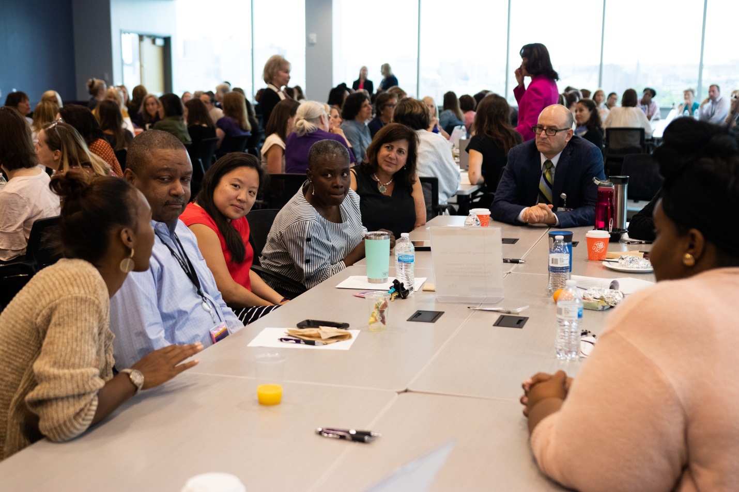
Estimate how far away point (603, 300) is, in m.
2.143
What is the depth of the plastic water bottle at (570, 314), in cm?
172.7
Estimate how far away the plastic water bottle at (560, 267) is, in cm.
232.0
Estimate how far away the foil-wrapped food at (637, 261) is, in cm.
266.6
